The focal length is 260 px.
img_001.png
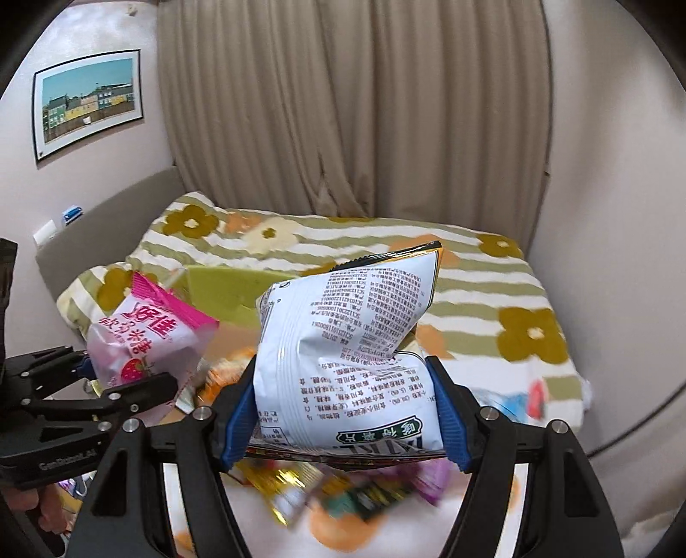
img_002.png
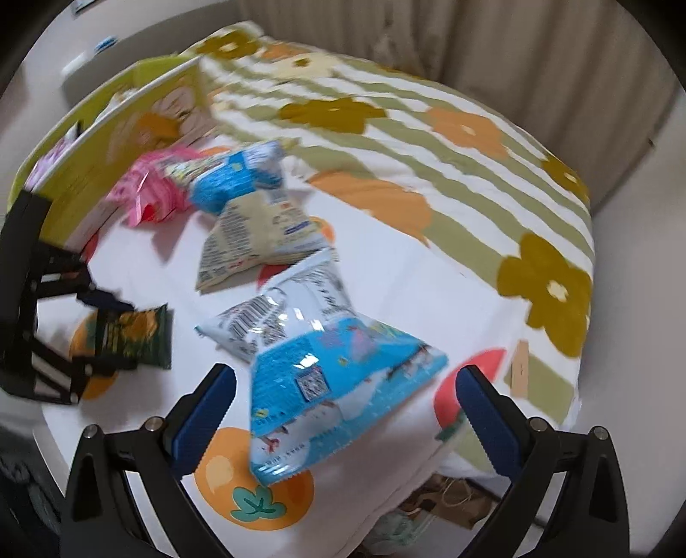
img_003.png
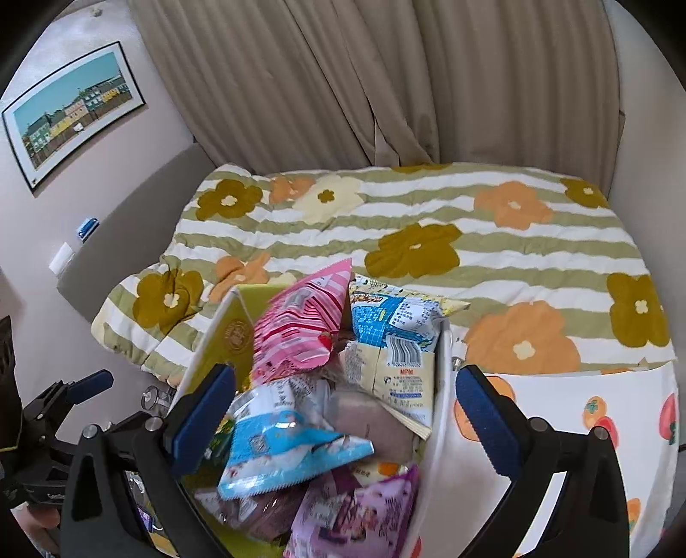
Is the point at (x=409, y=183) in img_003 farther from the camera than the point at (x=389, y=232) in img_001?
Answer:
no
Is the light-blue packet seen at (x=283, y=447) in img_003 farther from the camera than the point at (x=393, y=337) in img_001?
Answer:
yes
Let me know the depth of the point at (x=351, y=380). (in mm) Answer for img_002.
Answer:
111 mm
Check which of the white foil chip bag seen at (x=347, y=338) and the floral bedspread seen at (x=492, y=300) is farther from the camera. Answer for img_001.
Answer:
the floral bedspread
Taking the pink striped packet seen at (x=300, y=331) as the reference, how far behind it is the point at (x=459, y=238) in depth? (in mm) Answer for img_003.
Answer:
474 mm
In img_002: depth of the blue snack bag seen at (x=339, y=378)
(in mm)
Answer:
109 mm
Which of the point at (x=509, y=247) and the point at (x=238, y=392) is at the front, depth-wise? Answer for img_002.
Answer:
the point at (x=238, y=392)
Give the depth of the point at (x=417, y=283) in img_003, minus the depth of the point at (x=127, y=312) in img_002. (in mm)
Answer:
461 mm
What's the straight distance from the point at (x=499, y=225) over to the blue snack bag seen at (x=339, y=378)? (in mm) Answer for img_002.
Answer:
519 mm
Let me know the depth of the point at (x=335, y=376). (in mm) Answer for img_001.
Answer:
94 mm
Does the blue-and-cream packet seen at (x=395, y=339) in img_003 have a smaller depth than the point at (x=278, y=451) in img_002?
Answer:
no
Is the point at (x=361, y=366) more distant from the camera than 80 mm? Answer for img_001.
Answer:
yes
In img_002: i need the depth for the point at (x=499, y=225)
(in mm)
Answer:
469 mm
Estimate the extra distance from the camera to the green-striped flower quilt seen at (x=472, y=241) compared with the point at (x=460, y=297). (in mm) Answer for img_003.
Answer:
109 mm
